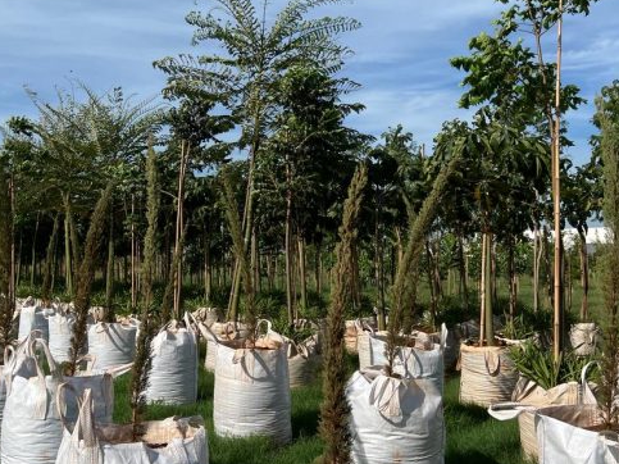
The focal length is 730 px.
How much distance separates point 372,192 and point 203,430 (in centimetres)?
757

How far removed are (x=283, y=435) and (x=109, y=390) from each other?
1659 millimetres

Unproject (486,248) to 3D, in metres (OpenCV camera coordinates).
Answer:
(1.76, 0.16, 7.34)

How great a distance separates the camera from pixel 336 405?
9.15 feet

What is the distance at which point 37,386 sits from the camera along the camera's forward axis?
4.24 m

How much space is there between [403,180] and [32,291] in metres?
12.0

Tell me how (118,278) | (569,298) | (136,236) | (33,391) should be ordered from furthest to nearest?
(118,278) → (136,236) → (569,298) → (33,391)

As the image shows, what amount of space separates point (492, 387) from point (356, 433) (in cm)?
287

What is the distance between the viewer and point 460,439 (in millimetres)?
5718

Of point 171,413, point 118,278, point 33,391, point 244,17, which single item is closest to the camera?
point 33,391

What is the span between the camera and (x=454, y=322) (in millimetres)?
10884

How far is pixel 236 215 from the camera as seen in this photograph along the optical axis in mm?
4770

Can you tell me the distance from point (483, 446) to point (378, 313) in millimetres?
4623

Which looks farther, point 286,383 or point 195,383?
point 195,383

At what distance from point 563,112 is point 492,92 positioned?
0.67m

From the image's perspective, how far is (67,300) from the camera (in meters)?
13.5

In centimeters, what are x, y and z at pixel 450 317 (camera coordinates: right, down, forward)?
(218, 132, 1139)

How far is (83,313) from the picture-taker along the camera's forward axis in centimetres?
438

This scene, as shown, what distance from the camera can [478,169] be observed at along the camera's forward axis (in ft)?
23.7

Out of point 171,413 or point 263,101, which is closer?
point 171,413

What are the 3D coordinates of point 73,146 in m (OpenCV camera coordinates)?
(-4.26, -1.54, 13.02)

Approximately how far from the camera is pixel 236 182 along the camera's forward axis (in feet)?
35.8
